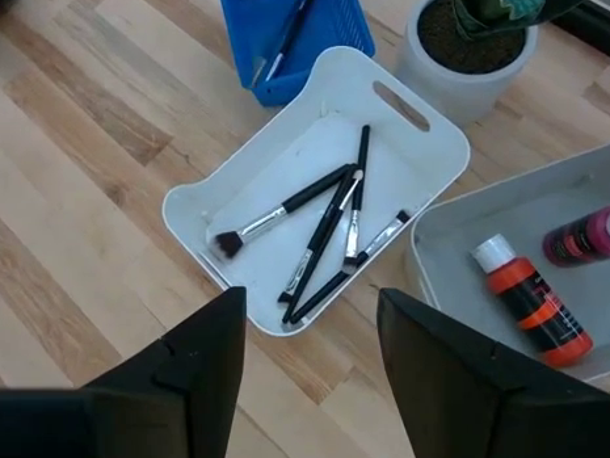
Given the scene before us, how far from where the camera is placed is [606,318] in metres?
0.345

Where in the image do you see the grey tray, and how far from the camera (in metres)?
(470, 294), 0.352 metres

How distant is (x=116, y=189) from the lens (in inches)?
15.50

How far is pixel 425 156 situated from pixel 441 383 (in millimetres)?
304

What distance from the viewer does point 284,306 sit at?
1.164 ft

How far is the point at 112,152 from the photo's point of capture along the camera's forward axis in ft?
1.324

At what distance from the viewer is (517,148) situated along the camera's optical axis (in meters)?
0.387

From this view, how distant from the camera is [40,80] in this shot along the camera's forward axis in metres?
0.429

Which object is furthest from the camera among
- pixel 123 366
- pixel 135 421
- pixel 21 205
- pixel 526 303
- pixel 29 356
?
pixel 21 205

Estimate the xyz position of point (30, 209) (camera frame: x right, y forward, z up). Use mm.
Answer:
(-266, 392, 19)

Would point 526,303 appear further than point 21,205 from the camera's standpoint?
No

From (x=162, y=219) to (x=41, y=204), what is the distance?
0.125 m

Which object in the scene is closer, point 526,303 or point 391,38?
point 526,303

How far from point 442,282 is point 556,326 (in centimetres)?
8.2

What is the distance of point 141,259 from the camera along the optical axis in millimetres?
375

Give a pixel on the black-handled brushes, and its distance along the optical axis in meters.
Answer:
[328,229], 0.363 meters

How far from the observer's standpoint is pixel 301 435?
0.333 m

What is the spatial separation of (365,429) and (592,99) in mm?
348

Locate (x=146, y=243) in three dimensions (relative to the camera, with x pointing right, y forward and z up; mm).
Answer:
(-145, 379, -13)
